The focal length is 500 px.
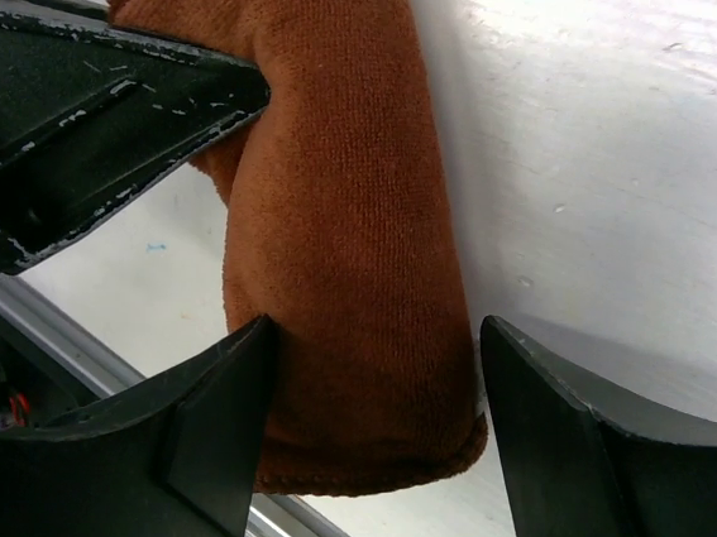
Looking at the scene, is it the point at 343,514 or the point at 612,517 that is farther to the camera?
the point at 343,514

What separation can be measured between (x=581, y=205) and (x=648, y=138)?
0.079ft

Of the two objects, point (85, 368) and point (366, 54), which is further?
point (85, 368)

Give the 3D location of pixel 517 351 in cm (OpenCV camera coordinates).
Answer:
(3.7, 1.9, 11.3)

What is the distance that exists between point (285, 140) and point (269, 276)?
37 millimetres

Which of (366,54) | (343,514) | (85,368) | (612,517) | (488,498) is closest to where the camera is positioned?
(612,517)

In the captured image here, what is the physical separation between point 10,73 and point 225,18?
52mm

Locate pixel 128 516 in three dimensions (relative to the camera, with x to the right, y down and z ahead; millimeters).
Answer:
(-30, 32, 66)

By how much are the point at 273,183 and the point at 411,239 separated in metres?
0.041

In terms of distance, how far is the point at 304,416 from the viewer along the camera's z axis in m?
0.145

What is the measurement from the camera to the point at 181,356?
26.2cm

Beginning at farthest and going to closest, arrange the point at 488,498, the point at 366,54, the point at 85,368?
the point at 85,368 → the point at 488,498 → the point at 366,54

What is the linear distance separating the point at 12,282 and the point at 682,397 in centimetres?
39.1

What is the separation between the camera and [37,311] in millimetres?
339

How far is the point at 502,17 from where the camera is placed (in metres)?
0.137

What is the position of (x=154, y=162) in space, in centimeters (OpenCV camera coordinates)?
(-5.7, -3.0, 14.1)

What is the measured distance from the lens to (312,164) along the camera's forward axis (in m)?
0.134

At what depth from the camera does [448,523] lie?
0.194m

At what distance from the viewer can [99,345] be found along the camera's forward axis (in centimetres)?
30.7

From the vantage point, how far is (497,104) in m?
0.144

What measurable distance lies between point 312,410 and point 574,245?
9.0 centimetres

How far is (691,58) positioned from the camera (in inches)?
4.58

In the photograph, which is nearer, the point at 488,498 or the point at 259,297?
the point at 259,297
